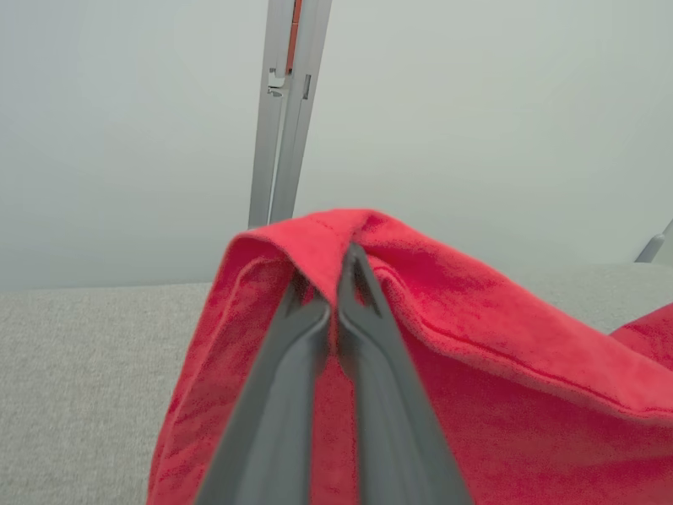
In this image, is the point at 74,27 over 300 mm away from the camera? (yes/no)
Answer: Yes.
Figure out whether the point at 492,23 or the point at 13,468 is nearer the camera.
Answer: The point at 13,468.
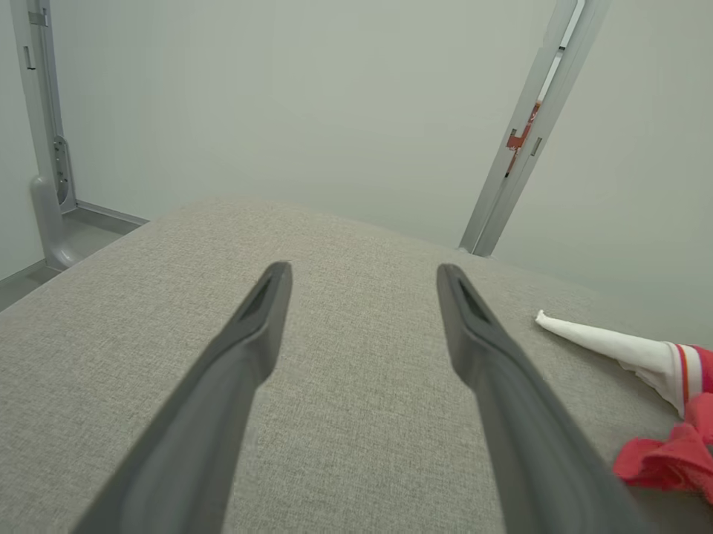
In this image, is the point at 405,78 over 2000 mm away from the camera? (yes/no)
Answer: No.
Figure out whether the point at 471,365 or the point at 444,239 is nearer the camera.
Answer: The point at 471,365.
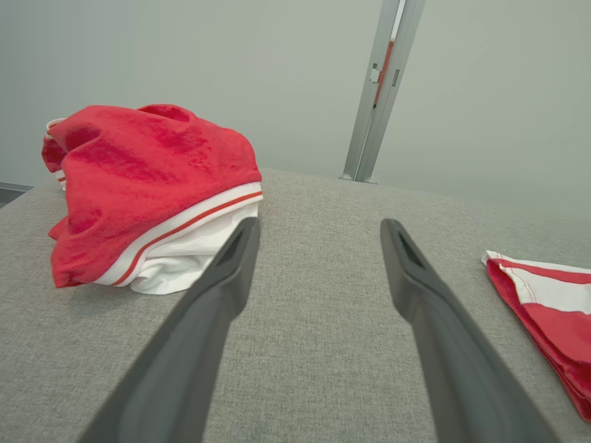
In this image, is the point at 369,400 over 400 mm away from the camera? (yes/no)
Answer: No.
Figure out whether the point at 306,142 or the point at 71,309 is nearer the camera.
Answer: The point at 71,309.
